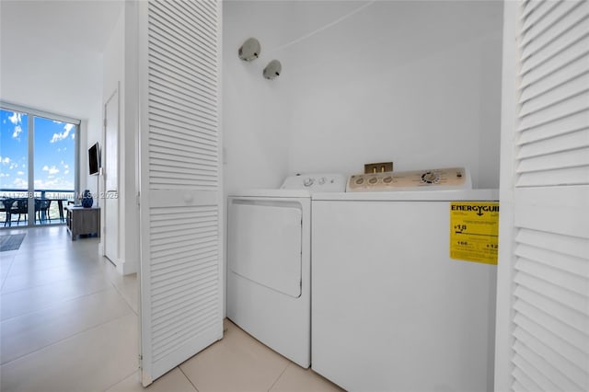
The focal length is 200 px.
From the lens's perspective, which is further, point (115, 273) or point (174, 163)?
point (115, 273)

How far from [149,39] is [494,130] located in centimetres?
189

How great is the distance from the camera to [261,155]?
5.79 feet

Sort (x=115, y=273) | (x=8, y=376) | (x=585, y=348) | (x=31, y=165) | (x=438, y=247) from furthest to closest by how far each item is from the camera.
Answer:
(x=31, y=165)
(x=115, y=273)
(x=8, y=376)
(x=438, y=247)
(x=585, y=348)

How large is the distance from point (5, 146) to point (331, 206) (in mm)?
7936

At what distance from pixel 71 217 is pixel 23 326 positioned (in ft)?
12.7

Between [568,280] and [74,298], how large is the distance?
2.97m

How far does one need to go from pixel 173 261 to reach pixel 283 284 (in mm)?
624

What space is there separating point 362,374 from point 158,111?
1.62 metres

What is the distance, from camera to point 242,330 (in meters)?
1.43

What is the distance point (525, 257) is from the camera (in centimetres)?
52

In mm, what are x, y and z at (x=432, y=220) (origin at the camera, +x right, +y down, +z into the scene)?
(517, 92, 761)

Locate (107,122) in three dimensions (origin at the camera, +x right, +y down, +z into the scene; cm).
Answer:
(-278, -109, 301)

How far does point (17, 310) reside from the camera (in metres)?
1.57

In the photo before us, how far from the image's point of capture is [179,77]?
1137 mm

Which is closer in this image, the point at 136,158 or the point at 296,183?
the point at 136,158

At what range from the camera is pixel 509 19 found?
0.56 m

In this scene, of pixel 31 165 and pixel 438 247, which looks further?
pixel 31 165

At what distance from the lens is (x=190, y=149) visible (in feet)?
3.91

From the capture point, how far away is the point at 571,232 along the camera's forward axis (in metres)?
0.43

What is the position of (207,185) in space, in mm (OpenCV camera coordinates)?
(-549, -67, 1278)

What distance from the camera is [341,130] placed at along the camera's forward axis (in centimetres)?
170

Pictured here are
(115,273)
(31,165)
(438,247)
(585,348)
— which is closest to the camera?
(585,348)
